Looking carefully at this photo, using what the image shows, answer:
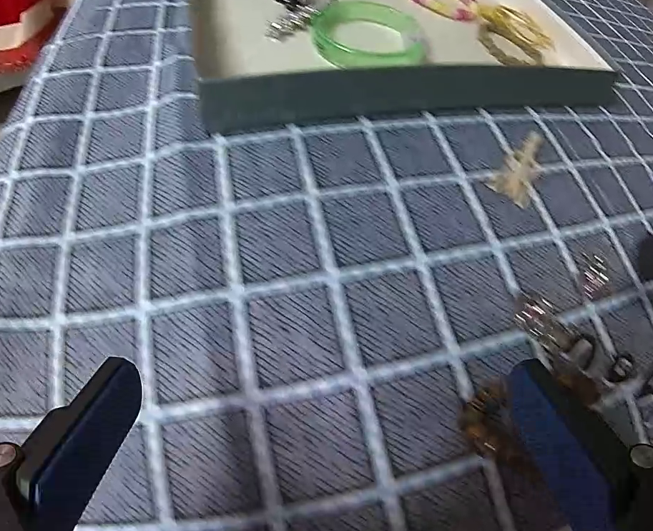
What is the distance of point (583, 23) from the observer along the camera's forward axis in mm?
365

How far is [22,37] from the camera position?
0.653 metres

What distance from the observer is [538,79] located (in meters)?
0.235

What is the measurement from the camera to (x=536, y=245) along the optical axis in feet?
0.657

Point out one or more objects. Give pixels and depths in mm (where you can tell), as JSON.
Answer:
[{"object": "beige hair clip", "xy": [519, 172], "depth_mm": 224}, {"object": "shallow grey tray", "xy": [390, 96], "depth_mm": 225}, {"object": "green bangle", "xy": [367, 33]}, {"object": "brown hair tie", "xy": [487, 422]}]

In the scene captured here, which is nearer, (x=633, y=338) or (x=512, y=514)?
(x=512, y=514)

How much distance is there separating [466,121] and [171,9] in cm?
23.8

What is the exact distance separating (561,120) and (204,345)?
25.9 cm

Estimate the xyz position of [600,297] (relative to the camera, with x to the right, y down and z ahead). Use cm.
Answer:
(13.6, 1.8, 18.8)

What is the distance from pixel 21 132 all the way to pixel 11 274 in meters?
0.097

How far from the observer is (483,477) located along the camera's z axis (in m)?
0.144

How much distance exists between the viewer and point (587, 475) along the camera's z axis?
67mm

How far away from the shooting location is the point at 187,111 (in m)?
0.226

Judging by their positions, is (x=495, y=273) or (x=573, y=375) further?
(x=495, y=273)

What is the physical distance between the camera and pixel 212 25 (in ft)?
0.885

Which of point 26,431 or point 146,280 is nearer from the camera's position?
point 26,431

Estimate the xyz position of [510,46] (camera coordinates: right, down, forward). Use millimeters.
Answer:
(146, -170, 296)

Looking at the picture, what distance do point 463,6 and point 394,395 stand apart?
1.086 feet
